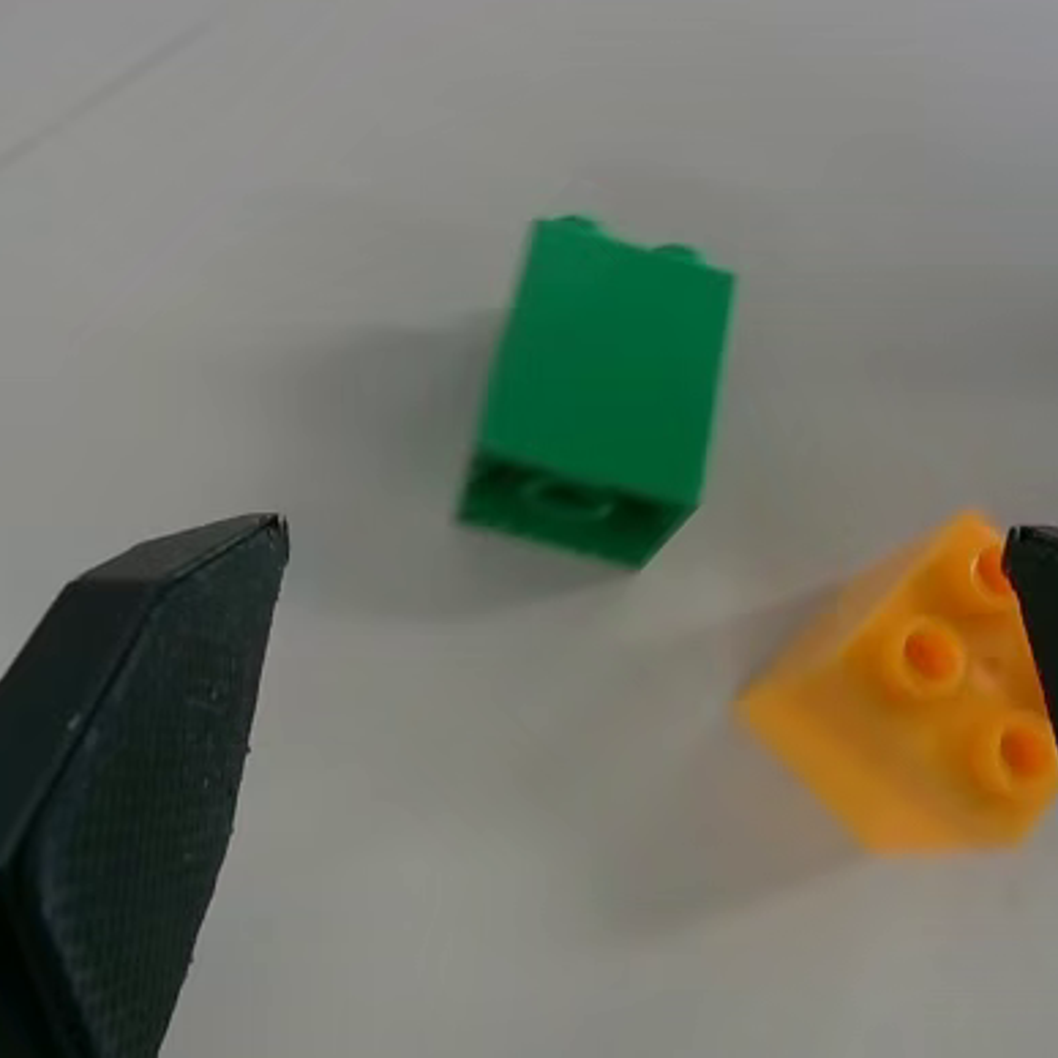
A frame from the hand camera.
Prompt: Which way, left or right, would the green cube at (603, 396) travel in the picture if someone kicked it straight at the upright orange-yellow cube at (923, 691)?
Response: right

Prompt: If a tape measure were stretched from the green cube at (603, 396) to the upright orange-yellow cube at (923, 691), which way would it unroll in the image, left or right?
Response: right

